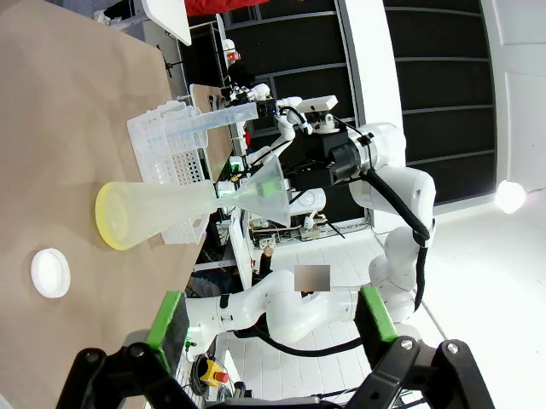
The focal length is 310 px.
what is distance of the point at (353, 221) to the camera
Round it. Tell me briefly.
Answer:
522 cm, roughly.
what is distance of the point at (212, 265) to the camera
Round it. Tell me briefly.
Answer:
213 cm, roughly.
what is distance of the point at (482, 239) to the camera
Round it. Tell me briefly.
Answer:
403 cm, roughly.
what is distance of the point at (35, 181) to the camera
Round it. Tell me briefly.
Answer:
27 cm, roughly.
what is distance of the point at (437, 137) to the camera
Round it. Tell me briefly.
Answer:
459 cm, roughly.
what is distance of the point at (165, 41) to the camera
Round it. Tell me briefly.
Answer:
351 cm, roughly.
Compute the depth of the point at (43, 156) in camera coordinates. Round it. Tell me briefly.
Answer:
Roughly 28 cm.
